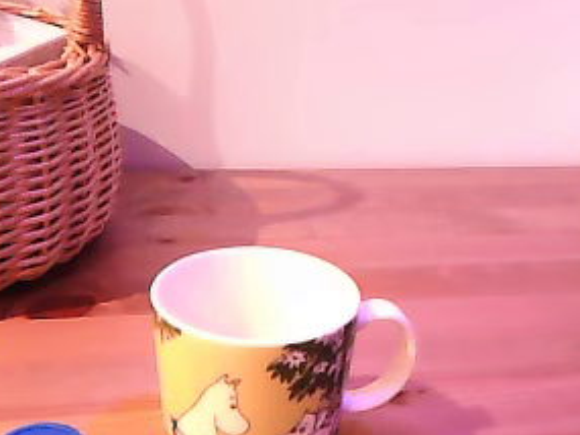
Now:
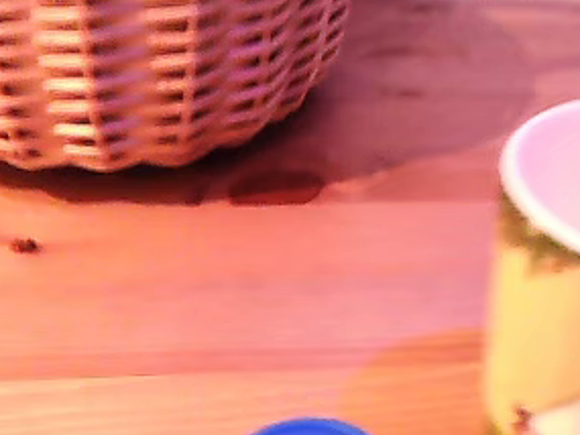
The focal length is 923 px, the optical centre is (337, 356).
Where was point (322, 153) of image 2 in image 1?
[97, 282]
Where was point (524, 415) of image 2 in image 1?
[174, 422]
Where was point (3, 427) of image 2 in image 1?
out of view
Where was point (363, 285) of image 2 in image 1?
[112, 365]
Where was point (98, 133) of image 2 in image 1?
out of view
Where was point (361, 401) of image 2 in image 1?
[99, 431]
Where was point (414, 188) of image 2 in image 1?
hidden
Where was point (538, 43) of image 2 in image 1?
[266, 202]
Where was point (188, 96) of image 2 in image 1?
out of view
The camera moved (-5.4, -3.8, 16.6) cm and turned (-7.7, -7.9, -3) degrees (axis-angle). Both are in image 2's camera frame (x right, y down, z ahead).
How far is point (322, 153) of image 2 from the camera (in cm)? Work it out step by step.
Same point in image 1: (97, 282)
Lens distortion: small
Corrected for the turn = (97, 282) rotated by (7.7, 7.9, 3) degrees = (233, 149)
Disparity in x = 233 - 322 = -89 px
Pixels from centre = 233 - 337 = -104 px
Depth = (focal length * move right - pixels from centre * move ahead) / disparity = (923 * (-5.4) - (-104) * 16.6) / (-89) = (-4984.2 - (-1726.4)) / (-89) = -3257.8 / (-89) = 36.6 cm
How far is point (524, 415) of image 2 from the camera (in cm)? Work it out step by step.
Same point in image 1: (174, 422)
Lens distortion: small
Corrected for the turn = (174, 422) rotated by (7.7, 7.9, 3) degrees = (303, 292)
Disparity in x = 303 - 524 = -221 px
Pixels from centre = 303 - 337 = -34 px
Depth = (focal length * move right - pixels from centre * move ahead) / disparity = (923 * (-5.4) - (-34) * 16.6) / (-221) = (-4984.2 - (-564.4)) / (-221) = -4419.8 / (-221) = 20.0 cm
